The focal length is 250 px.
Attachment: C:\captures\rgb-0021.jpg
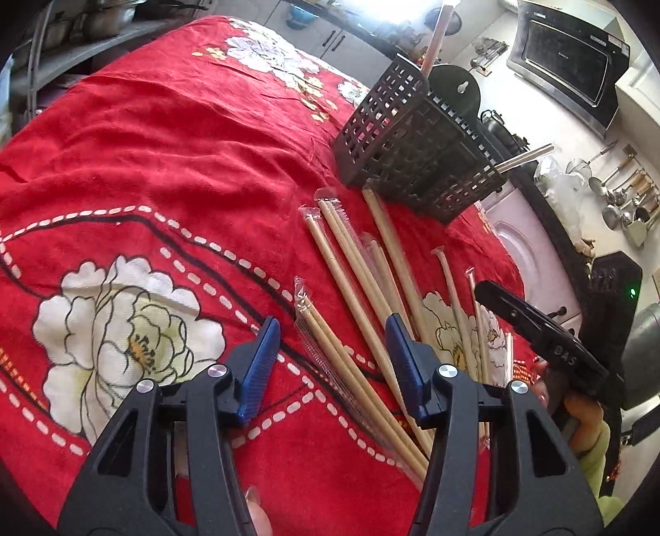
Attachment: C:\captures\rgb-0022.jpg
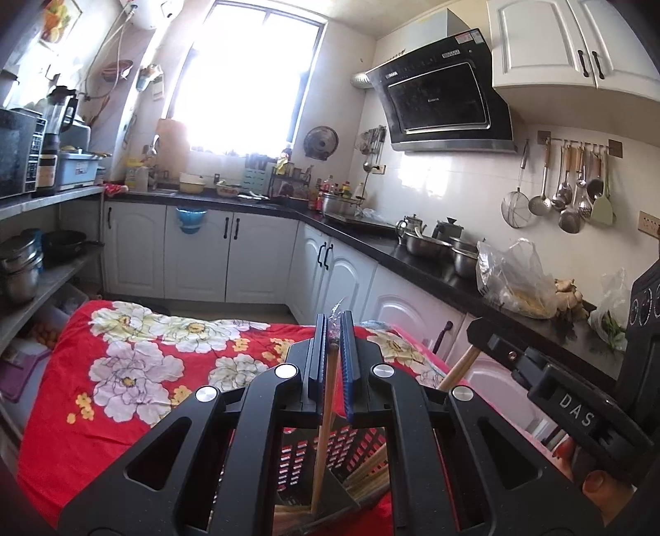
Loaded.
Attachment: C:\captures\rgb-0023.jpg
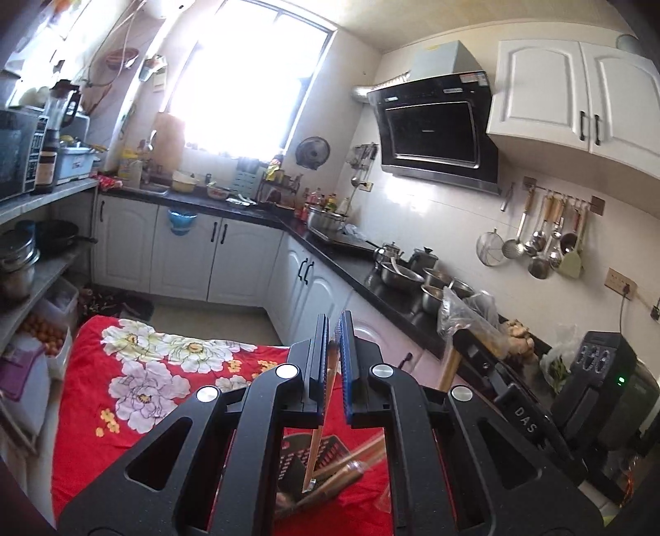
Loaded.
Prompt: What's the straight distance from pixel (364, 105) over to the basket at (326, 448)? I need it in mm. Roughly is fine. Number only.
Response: 2547

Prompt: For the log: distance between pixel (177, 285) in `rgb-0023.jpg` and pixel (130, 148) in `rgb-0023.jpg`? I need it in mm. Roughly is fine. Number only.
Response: 1138

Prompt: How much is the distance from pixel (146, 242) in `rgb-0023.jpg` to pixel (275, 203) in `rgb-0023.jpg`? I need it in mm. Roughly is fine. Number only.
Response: 1033

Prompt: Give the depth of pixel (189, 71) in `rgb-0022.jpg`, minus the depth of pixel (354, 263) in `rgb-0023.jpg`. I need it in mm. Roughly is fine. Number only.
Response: 258

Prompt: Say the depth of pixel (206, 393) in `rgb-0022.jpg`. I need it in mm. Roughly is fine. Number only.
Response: 67

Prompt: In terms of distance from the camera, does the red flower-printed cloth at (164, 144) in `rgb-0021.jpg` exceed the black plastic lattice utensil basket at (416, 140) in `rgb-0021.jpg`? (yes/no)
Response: No.

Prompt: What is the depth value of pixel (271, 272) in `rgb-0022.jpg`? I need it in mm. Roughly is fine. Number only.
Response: 1614

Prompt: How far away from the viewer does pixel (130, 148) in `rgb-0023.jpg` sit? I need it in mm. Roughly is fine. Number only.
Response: 1331

